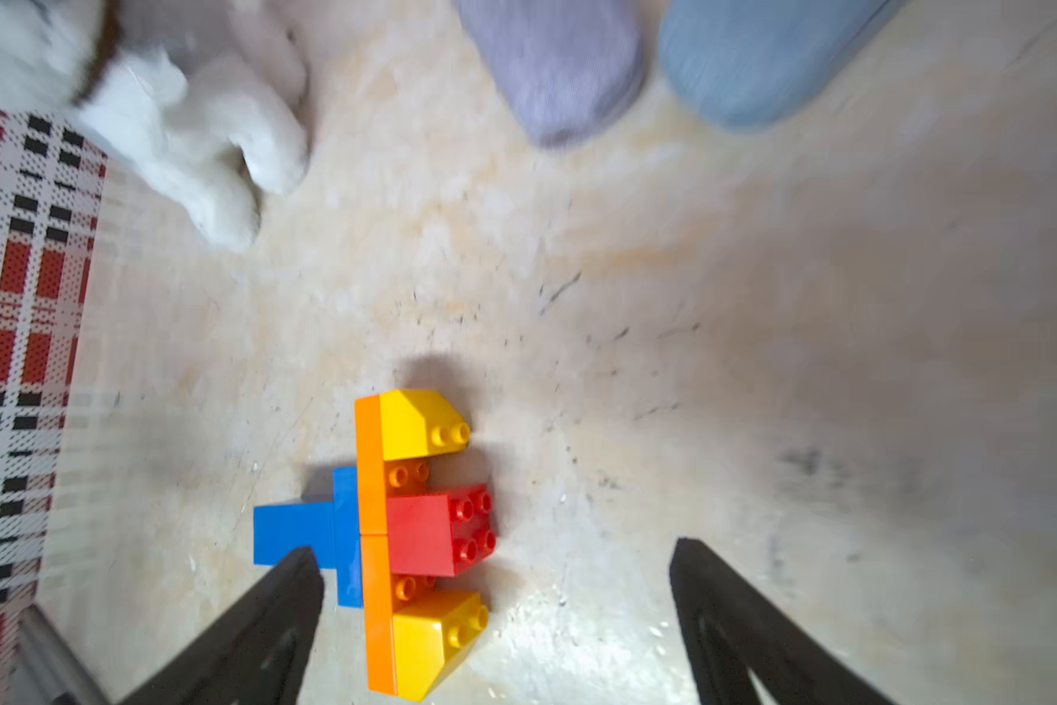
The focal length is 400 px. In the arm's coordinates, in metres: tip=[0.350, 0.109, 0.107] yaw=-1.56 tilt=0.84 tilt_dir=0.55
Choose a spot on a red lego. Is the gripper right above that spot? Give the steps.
Red lego: at (442, 537)
Where the gripper would land: (600, 520)
Gap right in the image ≈ -0.062 m
Gap up in the image ≈ -0.007 m
Image right, in the arm's axes = (cos(yaw), sin(yaw)) = (cos(-1.56), sin(-1.56)) = (0.011, -1.000)
Image up, in the arm's axes = (-sin(yaw), cos(yaw)) = (1.000, 0.011)
Move = gap right · image right + gap up · image up = -0.062 · (0.011, -1.000) + (-0.007) · (1.000, 0.011) = (-0.008, 0.062) m
New position = tip + move = (0.350, 0.109) + (-0.008, 0.062) = (0.342, 0.171) m
Length of the move = √((-0.008)² + 0.062²) = 0.063 m
Lined up (within 0.02 m)? 0.063 ≥ 0.02, so no
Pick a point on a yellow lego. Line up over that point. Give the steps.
Yellow lego: at (438, 626)
Where the gripper would land: (600, 520)
Gap right in the image ≈ -0.063 m
Gap up in the image ≈ -0.041 m
Image right, in the arm's axes = (cos(yaw), sin(yaw)) = (cos(-1.56), sin(-1.56)) = (0.011, -1.000)
Image up, in the arm's axes = (-sin(yaw), cos(yaw)) = (1.000, 0.011)
Move = gap right · image right + gap up · image up = -0.063 · (0.011, -1.000) + (-0.041) · (1.000, 0.011) = (-0.042, 0.063) m
New position = tip + move = (0.350, 0.109) + (-0.042, 0.063) = (0.308, 0.172) m
Length of the move = √((-0.042)² + 0.063²) = 0.076 m
Lined up before the move (within 0.02 m)? 0.076 ≥ 0.02, so no
